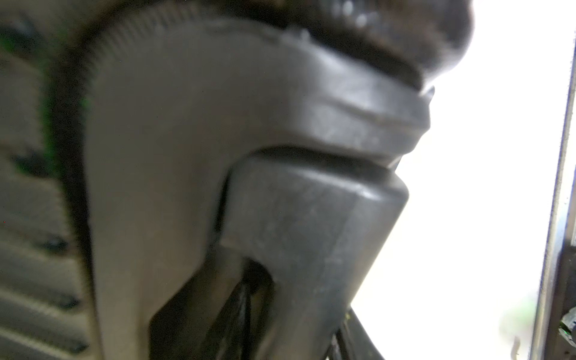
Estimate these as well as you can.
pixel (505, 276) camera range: 25 centimetres
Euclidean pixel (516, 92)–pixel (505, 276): 21 centimetres
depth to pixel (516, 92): 19 centimetres
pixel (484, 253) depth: 24 centimetres
